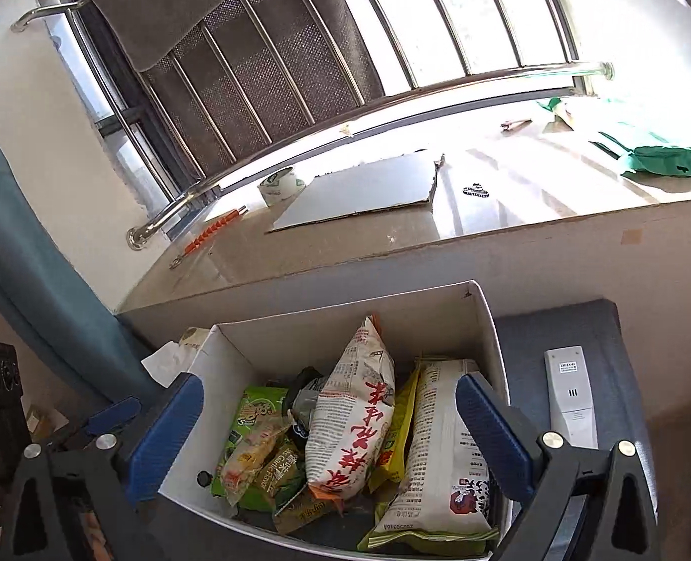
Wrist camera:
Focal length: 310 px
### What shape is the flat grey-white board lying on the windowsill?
It is roughly rectangular.

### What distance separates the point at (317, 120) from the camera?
It's roughly 26.0 inches from the lens.

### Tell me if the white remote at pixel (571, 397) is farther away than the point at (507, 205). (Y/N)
N.

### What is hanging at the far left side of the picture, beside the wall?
It is a blue-grey curtain.

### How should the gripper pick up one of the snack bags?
Gently, without crushing the contents.

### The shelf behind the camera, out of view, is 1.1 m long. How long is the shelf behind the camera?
The shelf behind the camera is 1.1 m long.

